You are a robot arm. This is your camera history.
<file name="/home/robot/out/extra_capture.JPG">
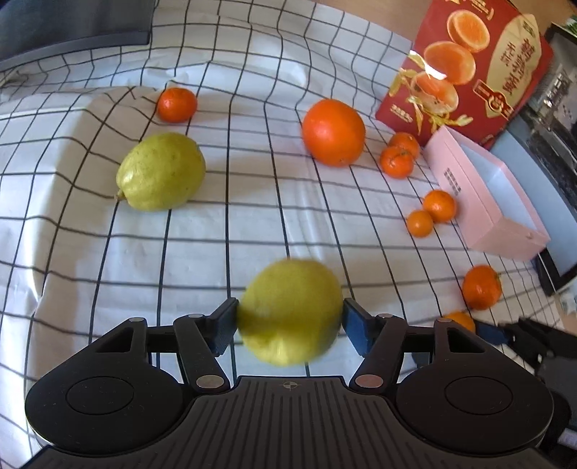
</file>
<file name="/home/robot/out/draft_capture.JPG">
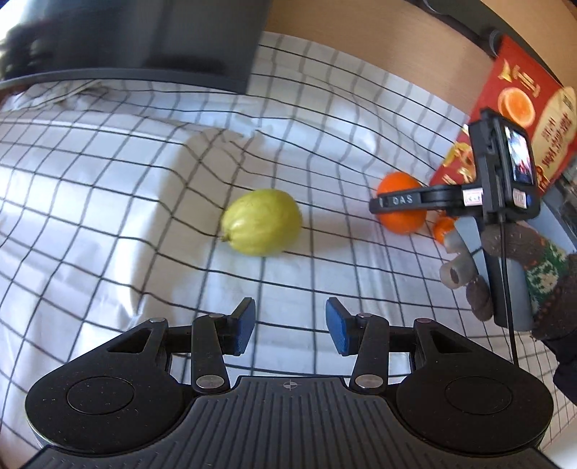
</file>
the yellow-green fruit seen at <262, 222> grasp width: 70 mm.
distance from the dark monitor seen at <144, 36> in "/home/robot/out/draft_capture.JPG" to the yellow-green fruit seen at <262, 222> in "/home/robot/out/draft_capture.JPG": 286 mm.
